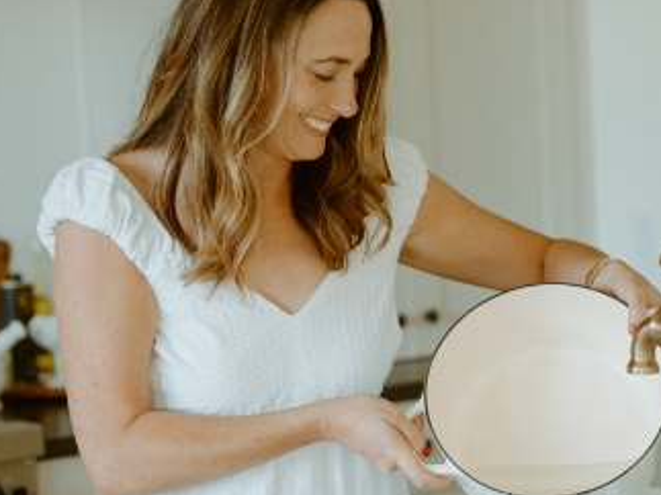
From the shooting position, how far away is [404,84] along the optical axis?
3.36 meters

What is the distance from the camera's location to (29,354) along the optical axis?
3.18 metres

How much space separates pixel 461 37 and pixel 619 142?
15.4 inches

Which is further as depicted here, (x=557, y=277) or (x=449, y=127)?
(x=449, y=127)

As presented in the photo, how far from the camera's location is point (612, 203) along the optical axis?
3588 millimetres

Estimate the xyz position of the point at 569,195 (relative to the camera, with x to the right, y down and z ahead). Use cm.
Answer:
(48, -10, 361)

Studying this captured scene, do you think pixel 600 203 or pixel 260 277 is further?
pixel 600 203

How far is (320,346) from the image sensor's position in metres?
2.05

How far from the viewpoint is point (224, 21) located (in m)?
1.96

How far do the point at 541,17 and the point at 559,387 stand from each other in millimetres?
1803

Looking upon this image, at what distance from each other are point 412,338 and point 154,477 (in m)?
1.54

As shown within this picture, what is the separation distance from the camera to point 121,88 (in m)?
3.27

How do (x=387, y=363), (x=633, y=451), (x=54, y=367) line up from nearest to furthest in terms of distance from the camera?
(x=633, y=451)
(x=387, y=363)
(x=54, y=367)

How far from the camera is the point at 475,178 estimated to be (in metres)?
3.47

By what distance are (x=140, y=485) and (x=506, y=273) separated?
631 mm

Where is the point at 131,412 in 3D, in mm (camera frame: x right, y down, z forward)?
(-208, 172, 1890)

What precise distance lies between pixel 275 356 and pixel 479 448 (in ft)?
0.95

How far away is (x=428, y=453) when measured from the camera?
176cm

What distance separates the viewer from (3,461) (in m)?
2.71

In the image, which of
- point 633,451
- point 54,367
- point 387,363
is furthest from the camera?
point 54,367

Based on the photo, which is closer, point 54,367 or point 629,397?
point 629,397

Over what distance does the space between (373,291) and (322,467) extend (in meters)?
0.22

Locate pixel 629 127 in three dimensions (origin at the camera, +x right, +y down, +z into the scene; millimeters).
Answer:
(585, -234, 3535)
